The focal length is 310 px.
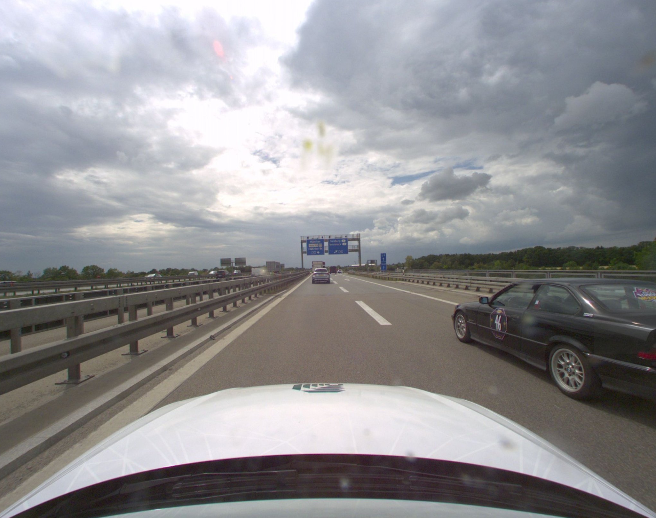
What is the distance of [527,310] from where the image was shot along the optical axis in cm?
464

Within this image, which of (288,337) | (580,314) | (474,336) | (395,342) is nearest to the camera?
(580,314)

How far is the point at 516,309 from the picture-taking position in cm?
470

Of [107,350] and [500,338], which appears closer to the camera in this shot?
[107,350]

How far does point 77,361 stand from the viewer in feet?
11.4

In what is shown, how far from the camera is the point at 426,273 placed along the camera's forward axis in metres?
29.2

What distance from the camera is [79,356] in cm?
354

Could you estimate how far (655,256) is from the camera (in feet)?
273

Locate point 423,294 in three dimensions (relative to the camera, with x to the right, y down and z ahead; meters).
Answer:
(5.15, 1.92, 17.01)

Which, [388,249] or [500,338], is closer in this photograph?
[500,338]

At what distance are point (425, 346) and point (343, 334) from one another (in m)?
1.81

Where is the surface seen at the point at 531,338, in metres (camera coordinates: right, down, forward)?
(2.72, 1.05, 4.26)

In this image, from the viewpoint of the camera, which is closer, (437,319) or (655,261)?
(437,319)

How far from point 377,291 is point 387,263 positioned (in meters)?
27.6

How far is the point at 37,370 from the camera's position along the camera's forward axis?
2970 mm

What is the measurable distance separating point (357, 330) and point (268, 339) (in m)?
2.17

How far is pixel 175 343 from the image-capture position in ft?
19.2

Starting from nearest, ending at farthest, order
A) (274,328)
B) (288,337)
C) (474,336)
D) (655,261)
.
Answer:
(474,336)
(288,337)
(274,328)
(655,261)

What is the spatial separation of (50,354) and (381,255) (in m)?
44.9

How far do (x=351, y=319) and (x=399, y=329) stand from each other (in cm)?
184

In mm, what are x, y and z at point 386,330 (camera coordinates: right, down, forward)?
(1392, 1689, 7479)

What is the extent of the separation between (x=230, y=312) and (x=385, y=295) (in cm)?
901

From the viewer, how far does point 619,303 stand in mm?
4190
